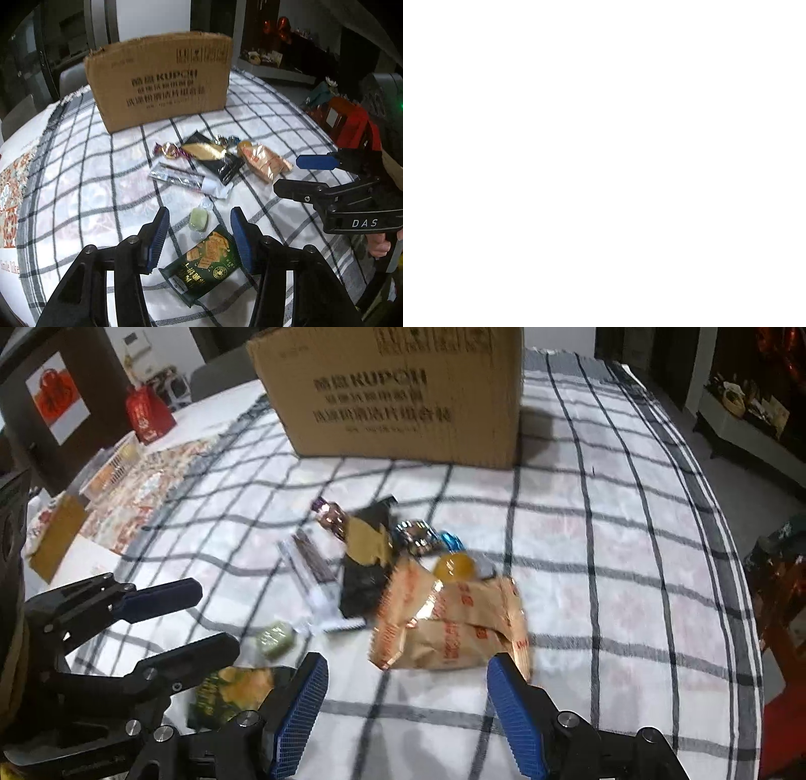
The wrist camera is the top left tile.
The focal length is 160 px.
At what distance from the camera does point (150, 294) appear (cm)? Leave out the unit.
11.7
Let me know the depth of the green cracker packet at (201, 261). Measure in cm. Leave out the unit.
13.3
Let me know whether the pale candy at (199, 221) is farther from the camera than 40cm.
No.
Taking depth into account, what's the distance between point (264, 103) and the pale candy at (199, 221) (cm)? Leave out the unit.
32.0
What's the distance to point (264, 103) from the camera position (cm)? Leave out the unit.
33.2
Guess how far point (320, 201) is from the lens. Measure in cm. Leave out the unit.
8.7
